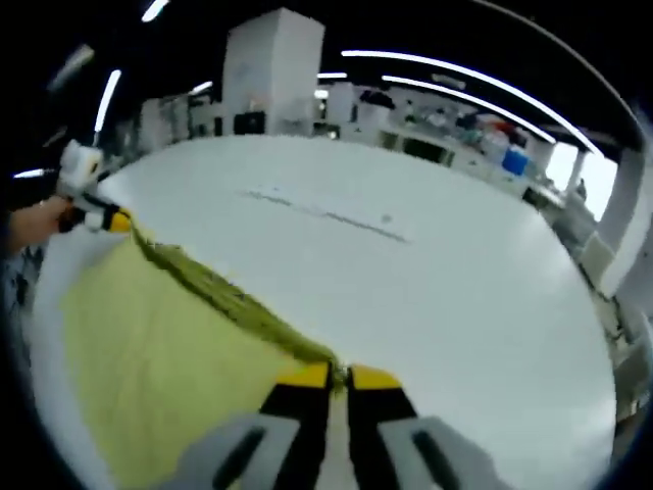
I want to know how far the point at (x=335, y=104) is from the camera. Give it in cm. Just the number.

180.6

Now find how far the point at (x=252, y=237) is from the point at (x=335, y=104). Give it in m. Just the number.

2.293

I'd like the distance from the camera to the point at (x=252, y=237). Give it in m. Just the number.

0.239

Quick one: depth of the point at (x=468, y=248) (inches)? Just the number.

10.2

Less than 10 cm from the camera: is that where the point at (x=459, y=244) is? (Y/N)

N.

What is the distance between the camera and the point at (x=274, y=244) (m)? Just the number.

0.231

